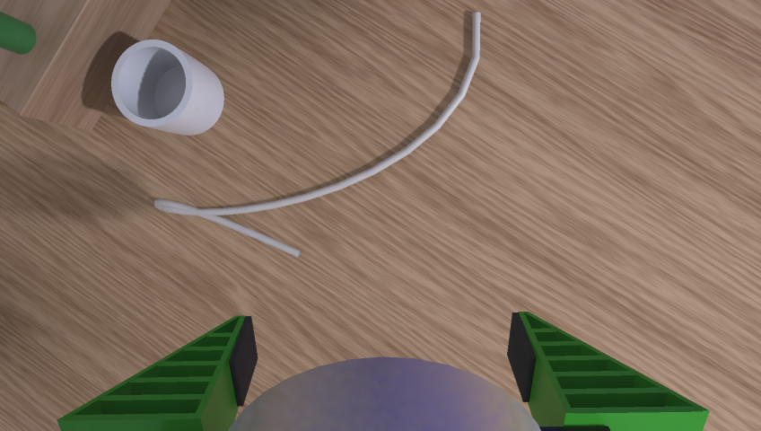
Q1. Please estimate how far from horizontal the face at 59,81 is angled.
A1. 90 degrees

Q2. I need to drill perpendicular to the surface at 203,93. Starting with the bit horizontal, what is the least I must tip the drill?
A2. 1 degree

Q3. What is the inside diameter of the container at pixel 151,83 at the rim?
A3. 3.7 centimeters

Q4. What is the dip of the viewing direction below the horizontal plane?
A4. 83 degrees

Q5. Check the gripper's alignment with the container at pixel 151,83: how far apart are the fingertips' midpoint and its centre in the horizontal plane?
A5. 16.5 centimeters

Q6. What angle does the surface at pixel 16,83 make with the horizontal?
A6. 0 degrees

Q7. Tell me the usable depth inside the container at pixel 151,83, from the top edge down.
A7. 3.2 centimeters

